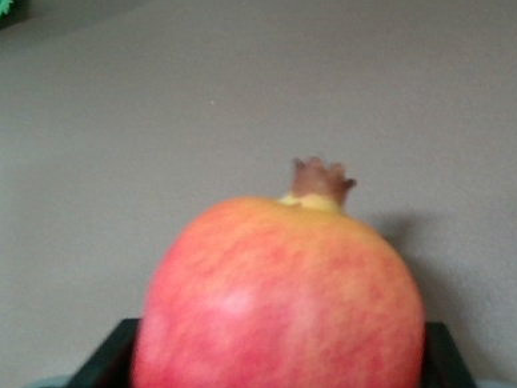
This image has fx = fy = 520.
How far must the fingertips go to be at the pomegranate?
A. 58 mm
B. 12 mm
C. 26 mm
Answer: A.
